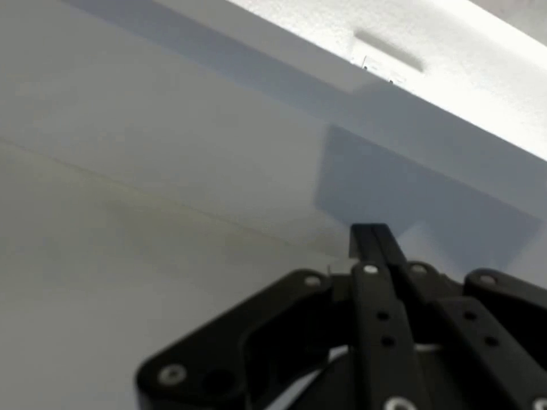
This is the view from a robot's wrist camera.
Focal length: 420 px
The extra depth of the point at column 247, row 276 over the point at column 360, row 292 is 0.075 metres.
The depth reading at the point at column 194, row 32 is 0.192 metres.
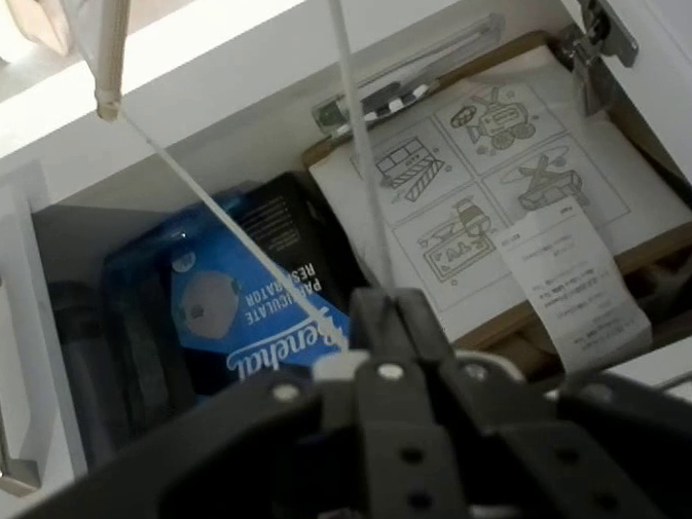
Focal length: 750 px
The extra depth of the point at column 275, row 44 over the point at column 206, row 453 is 0.404 metres.
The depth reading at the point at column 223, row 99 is 0.500 metres.
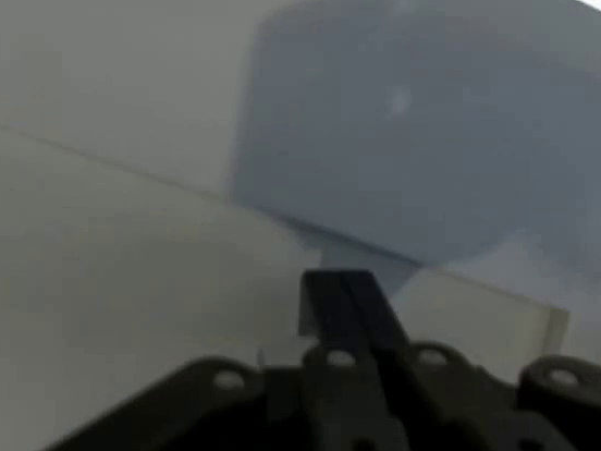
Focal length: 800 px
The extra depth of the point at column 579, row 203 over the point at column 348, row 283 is 0.094 metres.
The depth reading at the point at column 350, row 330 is 0.140 metres.
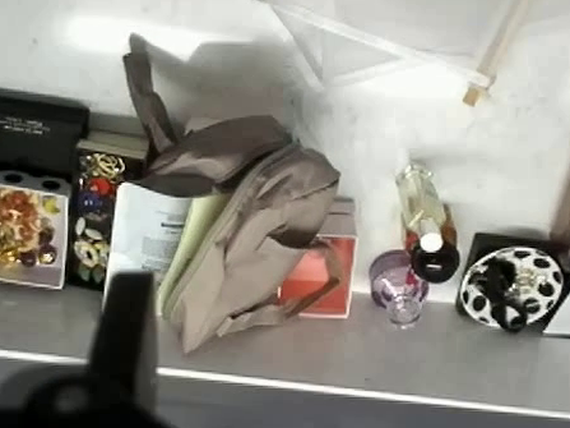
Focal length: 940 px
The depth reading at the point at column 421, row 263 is 0.898 metres.
